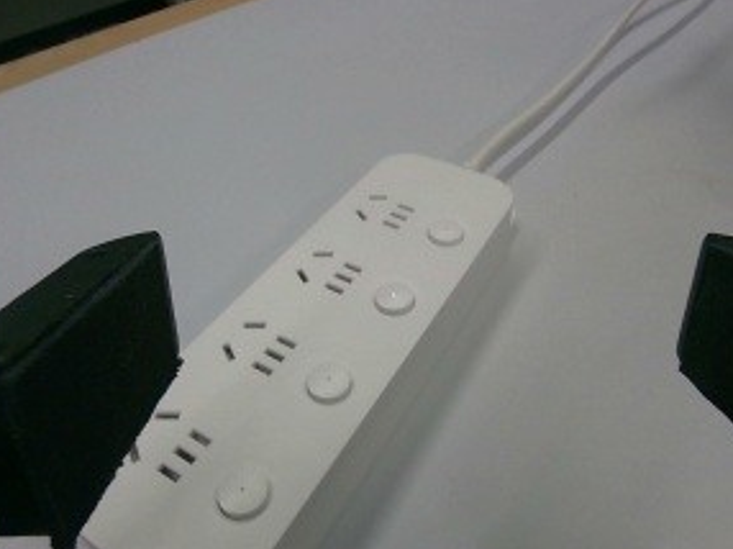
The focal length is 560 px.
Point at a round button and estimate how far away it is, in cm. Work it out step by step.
Pixel: (242, 493)
Endpoints: (229, 478), (260, 509)
Apparent span = √((260 - 229)² + (509 - 478)²) = 44 px
Real span ≈ 1.2 cm
Depth = focal length · real span / apparent span = 560 · 1.2 / 44 = 15.3 cm
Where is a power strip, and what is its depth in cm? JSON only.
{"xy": [293, 391], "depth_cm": 17.5}
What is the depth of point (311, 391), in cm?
17.4
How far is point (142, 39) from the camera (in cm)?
47.1
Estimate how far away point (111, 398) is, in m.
0.075
